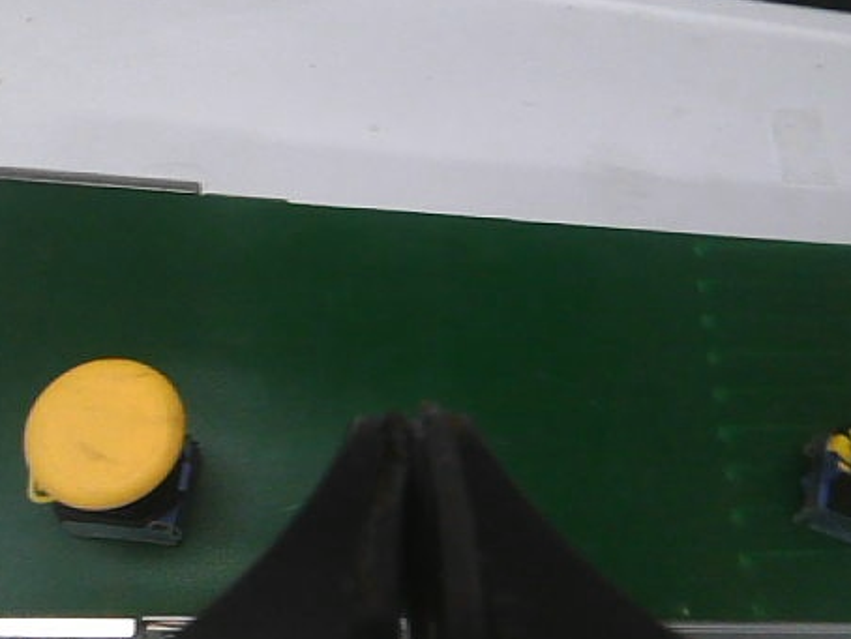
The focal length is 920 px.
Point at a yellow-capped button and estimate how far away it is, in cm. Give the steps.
Location: (104, 433)
Endpoints: (25, 433), (184, 433)
Apparent size = 184 - 25 = 159 px
Actual size ~ 4.1 cm
Depth = focal length * actual size / apparent size = 920 * 4.1 / 159 = 23.7 cm
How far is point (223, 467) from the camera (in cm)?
30.2
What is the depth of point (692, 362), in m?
0.343
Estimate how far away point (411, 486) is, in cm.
10.6
